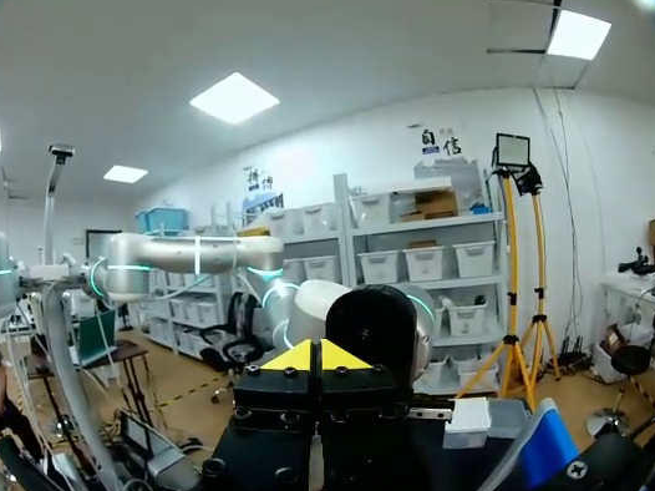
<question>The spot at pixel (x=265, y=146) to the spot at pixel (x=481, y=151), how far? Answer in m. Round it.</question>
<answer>roughly 2.34 m</answer>
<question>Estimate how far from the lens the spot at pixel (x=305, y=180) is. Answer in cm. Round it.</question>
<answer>It's roughly 267 cm from the lens.</answer>
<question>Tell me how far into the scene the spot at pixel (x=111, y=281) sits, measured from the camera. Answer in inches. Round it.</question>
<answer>I'd estimate 19 in.</answer>
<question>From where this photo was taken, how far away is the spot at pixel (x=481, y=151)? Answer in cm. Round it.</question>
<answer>194 cm from the camera.</answer>
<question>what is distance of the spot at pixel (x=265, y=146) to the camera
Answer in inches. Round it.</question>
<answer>The spot at pixel (x=265, y=146) sits about 115 in away.</answer>
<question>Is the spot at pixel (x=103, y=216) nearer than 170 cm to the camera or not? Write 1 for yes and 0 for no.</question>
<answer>0</answer>
